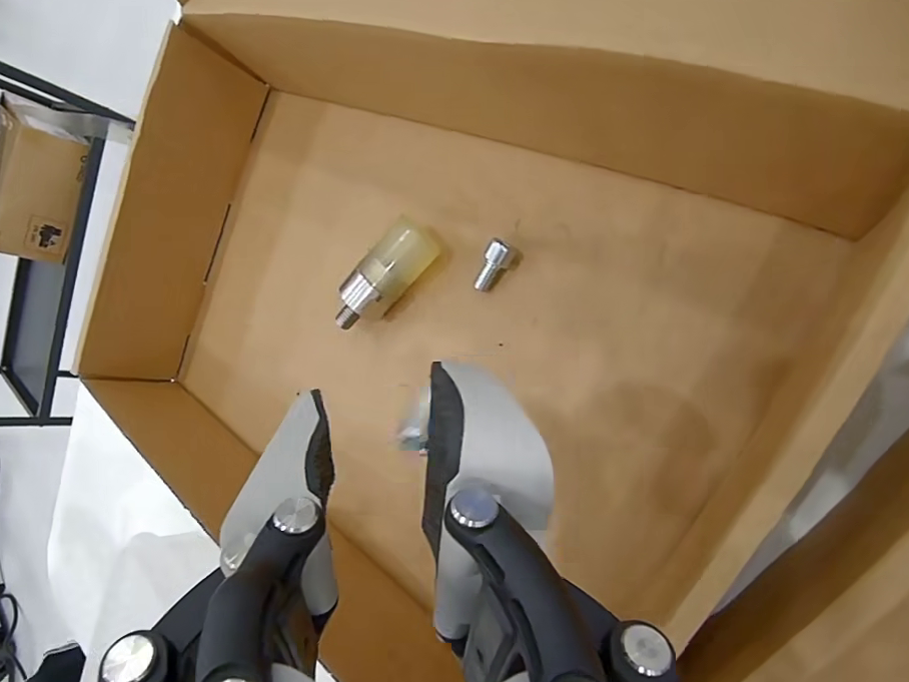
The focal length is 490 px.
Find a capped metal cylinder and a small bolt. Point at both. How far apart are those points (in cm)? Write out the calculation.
Capped metal cylinder: at (389, 268), depth ≈ 22.6 cm
Small bolt: at (498, 264), depth ≈ 20.4 cm
Gap in the image plane ≈ 4.7 cm
Depth gap = 22.6 − 20.4 = 2.2 cm
Straight-line distance = √(gap in the image plane² + depth gap²) = √(4.7² + 2.2²) = 5.2 cm
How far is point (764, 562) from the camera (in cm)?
15.2
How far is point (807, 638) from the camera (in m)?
0.102
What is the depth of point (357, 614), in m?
0.201
